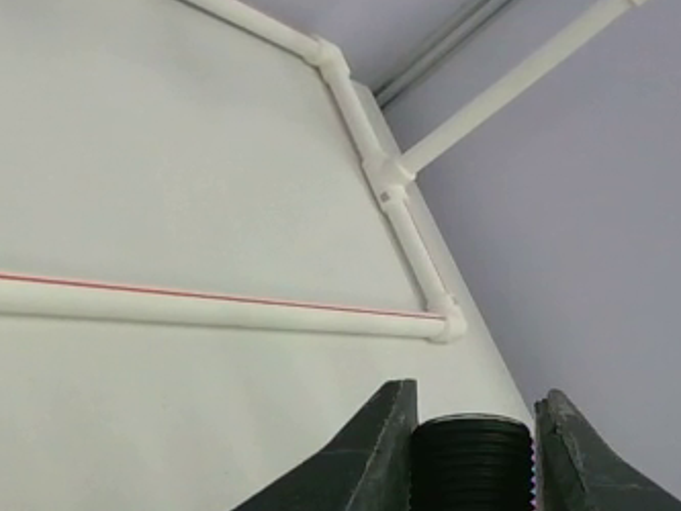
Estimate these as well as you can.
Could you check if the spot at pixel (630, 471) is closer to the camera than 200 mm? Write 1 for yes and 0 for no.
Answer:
1
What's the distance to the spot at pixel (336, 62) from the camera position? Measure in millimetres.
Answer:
996 mm
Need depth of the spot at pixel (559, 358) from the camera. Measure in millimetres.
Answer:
939 mm
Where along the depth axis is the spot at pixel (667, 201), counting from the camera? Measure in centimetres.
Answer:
87.7 cm
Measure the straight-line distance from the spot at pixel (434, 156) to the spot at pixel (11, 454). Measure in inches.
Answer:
22.5 in
